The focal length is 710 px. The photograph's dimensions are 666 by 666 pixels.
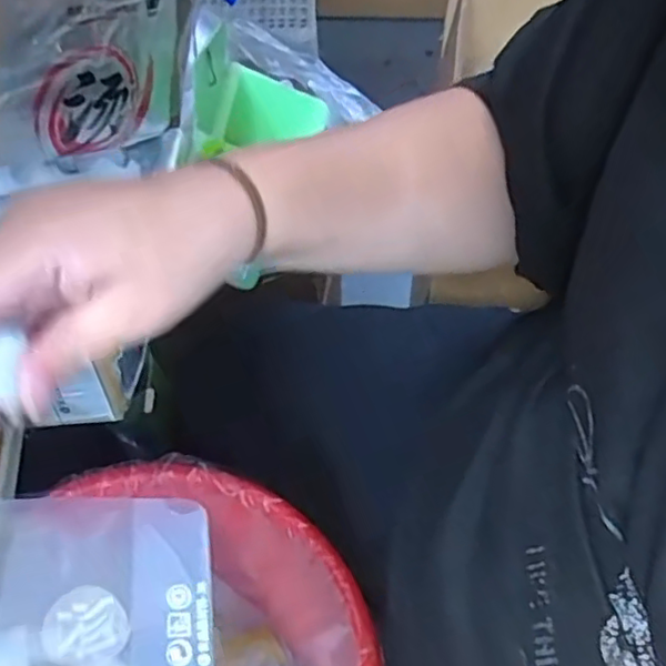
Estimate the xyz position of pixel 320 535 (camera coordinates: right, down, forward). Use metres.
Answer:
(-0.010, 0.161, 0.557)

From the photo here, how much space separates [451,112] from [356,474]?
0.29 metres

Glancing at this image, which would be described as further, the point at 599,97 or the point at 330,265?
the point at 330,265

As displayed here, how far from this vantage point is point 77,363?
11.26 inches

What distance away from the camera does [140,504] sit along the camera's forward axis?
1.062 ft

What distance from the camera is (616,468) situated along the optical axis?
0.25 m

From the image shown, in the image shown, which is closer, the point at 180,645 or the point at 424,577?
the point at 180,645

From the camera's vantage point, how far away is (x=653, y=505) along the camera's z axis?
8.99 inches

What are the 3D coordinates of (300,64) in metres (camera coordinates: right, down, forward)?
(-0.038, -0.302, 0.828)

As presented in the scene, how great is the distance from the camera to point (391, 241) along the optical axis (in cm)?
37.4

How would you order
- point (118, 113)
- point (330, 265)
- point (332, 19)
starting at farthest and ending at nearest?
point (332, 19) → point (118, 113) → point (330, 265)

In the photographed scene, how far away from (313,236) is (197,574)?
0.541ft

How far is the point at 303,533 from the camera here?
1.838 feet

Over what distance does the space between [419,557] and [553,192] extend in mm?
195

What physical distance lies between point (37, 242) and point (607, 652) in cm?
25.3

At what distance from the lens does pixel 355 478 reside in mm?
567

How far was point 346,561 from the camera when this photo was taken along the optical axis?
1.820 feet

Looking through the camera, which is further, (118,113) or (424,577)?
(118,113)

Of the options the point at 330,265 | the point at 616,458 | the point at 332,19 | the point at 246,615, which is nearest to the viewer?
the point at 616,458

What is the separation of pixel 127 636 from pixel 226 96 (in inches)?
16.36

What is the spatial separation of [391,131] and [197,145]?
0.599 ft

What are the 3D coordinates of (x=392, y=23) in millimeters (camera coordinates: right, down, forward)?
(149, -784, 1880)

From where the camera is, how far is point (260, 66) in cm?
88.8
